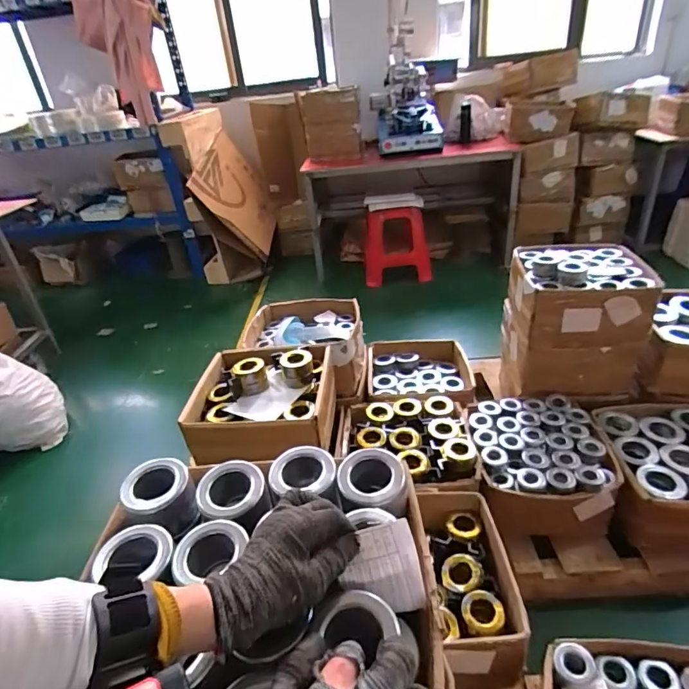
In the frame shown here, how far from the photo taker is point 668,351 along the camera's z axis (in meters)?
1.270

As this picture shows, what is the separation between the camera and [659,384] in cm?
132.0

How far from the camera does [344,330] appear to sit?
4.929ft

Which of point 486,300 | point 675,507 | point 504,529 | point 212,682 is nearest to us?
point 212,682

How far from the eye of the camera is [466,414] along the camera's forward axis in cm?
129.4

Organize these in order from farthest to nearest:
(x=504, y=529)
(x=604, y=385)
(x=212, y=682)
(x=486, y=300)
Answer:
(x=486, y=300)
(x=604, y=385)
(x=504, y=529)
(x=212, y=682)

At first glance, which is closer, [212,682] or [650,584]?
[212,682]

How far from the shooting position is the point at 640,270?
1.276 metres

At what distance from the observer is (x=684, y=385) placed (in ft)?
4.291

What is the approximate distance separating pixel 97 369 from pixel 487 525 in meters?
2.300

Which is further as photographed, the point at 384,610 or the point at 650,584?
the point at 650,584

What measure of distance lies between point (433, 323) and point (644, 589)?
1541mm

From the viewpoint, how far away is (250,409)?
44.32 inches

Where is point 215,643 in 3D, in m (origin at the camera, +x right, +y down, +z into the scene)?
(-0.087, 0.203, 0.313)

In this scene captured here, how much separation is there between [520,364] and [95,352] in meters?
2.267

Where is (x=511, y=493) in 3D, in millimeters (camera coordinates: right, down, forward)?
(395, 352, 1093)

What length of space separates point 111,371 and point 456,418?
6.674 ft

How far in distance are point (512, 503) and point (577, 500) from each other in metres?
0.142

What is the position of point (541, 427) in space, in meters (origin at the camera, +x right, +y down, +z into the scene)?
(0.531, 0.224, 1.246)

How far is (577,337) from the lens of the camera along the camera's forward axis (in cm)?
125.0

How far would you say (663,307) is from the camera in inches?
55.71

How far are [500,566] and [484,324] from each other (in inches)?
60.40
